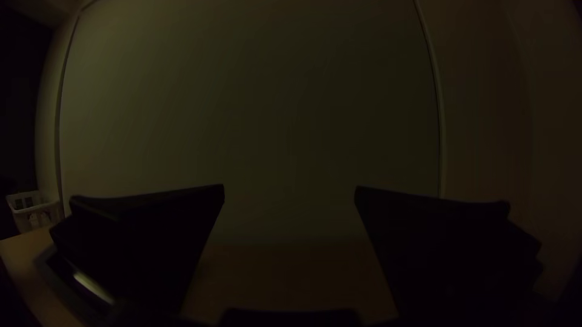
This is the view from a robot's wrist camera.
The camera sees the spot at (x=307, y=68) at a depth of 24 inches.
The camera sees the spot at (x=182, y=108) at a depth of 24 inches.
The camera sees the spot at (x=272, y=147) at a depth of 23 inches.
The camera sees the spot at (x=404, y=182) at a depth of 23 inches.
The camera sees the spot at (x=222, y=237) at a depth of 23 inches.
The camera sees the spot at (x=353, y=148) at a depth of 23 inches.
